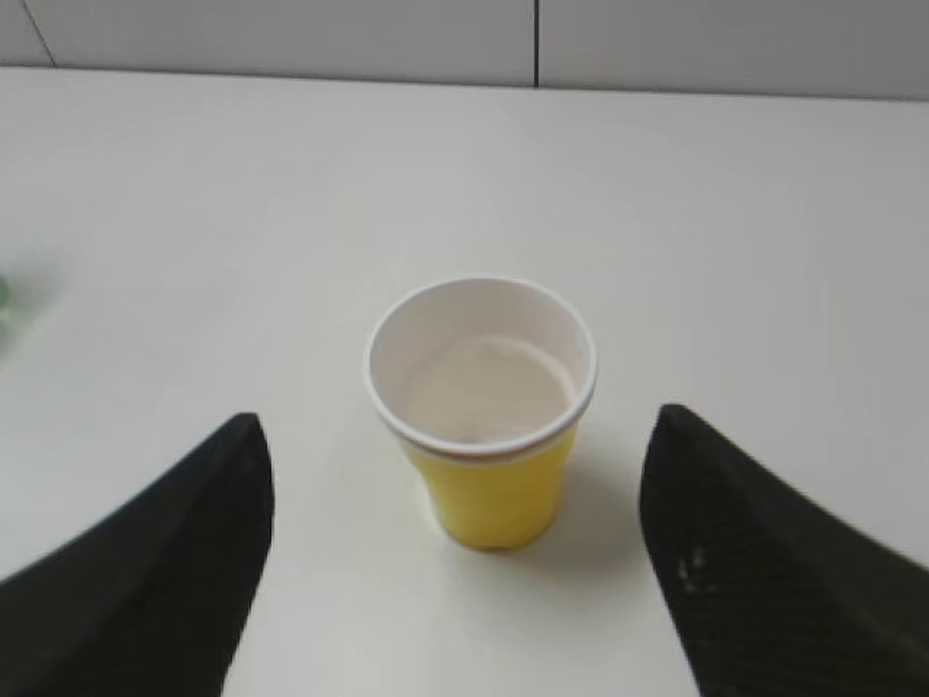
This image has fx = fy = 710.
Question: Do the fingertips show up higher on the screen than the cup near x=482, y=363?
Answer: No.

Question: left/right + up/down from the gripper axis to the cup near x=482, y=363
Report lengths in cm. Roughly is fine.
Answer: Go 1 centimetre right and 4 centimetres down.

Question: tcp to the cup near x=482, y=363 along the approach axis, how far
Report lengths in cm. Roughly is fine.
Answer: 12 centimetres or so.

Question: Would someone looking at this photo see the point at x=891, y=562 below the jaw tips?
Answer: Yes.

